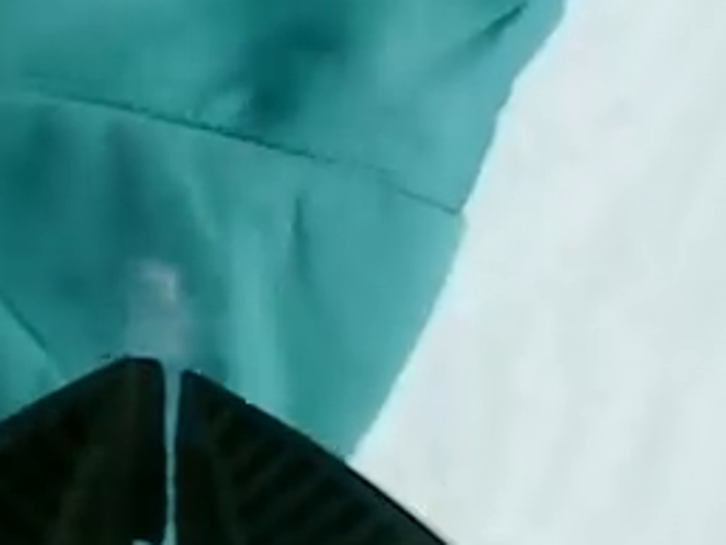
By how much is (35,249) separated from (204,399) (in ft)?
0.095

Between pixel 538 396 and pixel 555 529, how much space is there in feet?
0.060

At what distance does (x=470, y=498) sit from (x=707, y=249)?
0.045 m

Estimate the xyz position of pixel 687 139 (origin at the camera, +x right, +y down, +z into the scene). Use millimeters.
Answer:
(42, -17, 171)

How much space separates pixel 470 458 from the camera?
0.551 feet

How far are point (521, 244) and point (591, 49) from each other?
1.03 inches

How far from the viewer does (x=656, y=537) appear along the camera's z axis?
178mm

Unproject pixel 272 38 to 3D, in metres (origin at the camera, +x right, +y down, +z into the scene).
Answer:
(-0.010, -0.027, 0.145)

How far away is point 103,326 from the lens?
0.144m

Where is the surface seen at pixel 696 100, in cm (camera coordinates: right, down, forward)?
(4.3, -2.2, 17.0)

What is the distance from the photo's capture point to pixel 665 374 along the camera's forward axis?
175mm

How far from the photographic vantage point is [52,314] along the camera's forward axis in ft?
0.468

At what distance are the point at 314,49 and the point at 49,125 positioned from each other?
0.104 feet

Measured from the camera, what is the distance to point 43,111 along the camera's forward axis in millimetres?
138

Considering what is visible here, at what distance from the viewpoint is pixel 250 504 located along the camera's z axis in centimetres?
11.1

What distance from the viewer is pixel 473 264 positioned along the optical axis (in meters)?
0.164

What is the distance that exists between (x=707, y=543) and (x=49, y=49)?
0.110 m

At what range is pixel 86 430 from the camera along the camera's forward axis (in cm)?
12.0
